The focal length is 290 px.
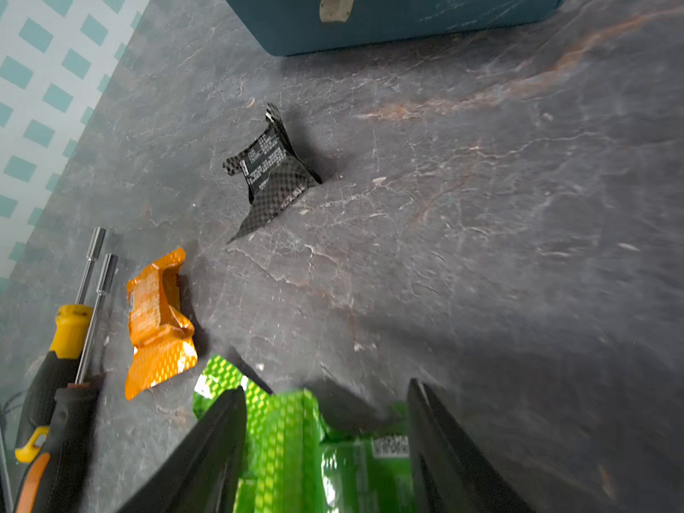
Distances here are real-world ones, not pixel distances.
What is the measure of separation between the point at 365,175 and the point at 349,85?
0.066 meters

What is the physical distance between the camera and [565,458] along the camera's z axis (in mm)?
97

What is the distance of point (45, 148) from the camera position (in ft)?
1.403

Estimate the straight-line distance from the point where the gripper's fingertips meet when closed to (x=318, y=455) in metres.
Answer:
0.025

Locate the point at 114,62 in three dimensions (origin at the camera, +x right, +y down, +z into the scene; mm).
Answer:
(-400, -318, 465)

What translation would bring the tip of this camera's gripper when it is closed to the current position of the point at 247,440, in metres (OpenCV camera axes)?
(-0.035, 0.026, 0.027)

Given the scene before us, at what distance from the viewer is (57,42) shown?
40.2 centimetres

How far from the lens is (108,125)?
0.376 m

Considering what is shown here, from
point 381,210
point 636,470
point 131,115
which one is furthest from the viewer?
point 131,115

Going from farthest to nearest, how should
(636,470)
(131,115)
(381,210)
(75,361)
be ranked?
(131,115) > (75,361) > (381,210) > (636,470)

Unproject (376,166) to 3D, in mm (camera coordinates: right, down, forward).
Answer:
(18, -46, 157)

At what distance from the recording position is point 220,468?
0.209ft

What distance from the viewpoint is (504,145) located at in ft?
0.427

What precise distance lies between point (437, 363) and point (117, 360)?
0.241 metres

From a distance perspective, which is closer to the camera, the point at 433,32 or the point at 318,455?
the point at 318,455

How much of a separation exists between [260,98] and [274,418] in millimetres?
214

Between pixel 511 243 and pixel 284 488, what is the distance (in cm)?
11.9

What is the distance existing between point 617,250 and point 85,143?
1.926 ft

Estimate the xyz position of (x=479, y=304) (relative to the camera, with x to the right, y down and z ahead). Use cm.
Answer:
(5.4, 1.7, 11.8)

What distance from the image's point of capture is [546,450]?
0.099 meters

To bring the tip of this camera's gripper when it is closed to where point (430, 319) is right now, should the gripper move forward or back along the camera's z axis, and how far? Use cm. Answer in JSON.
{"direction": "forward", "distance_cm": 2.8}

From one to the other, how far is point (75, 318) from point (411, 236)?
28.5cm

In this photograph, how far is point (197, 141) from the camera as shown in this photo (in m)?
0.253

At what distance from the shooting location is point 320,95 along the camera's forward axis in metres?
0.192

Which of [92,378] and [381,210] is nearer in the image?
[381,210]

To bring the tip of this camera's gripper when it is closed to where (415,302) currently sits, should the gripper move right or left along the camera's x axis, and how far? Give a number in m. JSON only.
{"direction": "right", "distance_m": 0.038}

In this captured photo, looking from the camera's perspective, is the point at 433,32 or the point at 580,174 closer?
the point at 580,174
